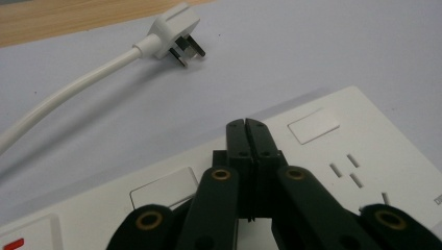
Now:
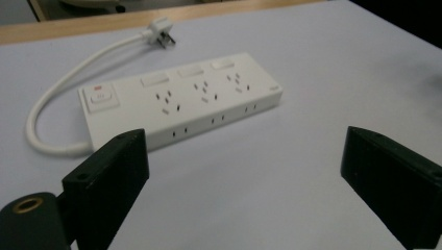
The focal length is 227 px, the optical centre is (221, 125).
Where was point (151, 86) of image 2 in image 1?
hidden
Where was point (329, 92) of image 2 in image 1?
out of view
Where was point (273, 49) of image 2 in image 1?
[382, 59]
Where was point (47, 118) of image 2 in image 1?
out of view
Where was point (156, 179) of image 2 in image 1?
out of view
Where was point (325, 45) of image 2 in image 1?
out of view
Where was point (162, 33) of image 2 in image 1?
[179, 40]
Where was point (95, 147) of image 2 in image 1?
out of view
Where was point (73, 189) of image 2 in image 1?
on the gripper
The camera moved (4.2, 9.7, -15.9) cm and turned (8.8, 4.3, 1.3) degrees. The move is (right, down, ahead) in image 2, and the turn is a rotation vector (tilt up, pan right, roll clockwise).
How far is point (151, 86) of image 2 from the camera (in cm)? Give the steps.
Match in image 1: hidden, so can't triangulate
Estimated depth ≈ 24.6 cm
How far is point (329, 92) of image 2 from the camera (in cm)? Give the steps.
Match in image 1: out of view, so can't triangulate
Estimated depth ≈ 32.5 cm
